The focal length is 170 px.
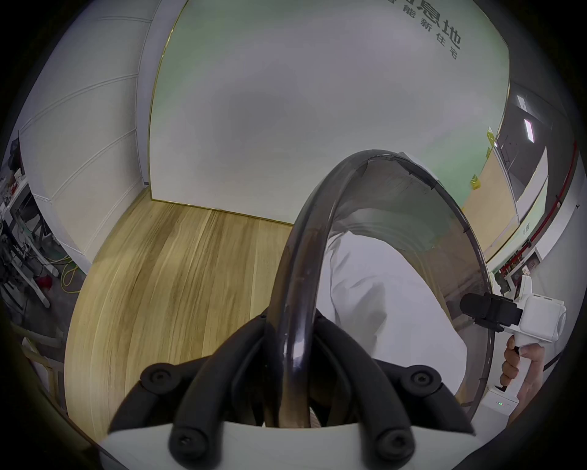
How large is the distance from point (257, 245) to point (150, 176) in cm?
32.5

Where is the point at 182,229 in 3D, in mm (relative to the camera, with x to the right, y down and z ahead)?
(-263, -14, 360)

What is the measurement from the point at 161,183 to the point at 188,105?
0.660 feet

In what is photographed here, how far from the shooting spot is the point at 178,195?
15.23 inches

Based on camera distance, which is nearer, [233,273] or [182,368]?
[182,368]

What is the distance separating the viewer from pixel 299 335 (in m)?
0.066

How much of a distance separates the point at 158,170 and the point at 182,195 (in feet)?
0.319

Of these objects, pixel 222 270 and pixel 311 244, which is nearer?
pixel 311 244

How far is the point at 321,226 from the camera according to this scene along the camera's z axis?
9.2cm

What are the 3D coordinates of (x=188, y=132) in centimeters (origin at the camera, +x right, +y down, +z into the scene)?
(-23.4, -22.9, 29.6)

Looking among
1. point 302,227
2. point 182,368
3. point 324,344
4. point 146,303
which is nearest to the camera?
point 182,368

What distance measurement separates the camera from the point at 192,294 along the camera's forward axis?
11.00 inches

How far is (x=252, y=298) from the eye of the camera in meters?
0.320

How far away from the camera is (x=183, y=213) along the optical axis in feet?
1.282

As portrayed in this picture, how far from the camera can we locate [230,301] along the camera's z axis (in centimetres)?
29.9

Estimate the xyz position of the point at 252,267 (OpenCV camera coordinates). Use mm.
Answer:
(-89, 68, 367)

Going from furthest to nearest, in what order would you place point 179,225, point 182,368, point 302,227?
1. point 179,225
2. point 302,227
3. point 182,368

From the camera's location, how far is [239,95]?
289 mm

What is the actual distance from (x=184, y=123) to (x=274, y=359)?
0.432 meters

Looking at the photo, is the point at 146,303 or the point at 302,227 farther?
the point at 146,303

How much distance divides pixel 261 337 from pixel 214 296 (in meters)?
0.270

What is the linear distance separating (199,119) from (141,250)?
31.3 centimetres

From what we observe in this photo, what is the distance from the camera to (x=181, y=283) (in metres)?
0.284
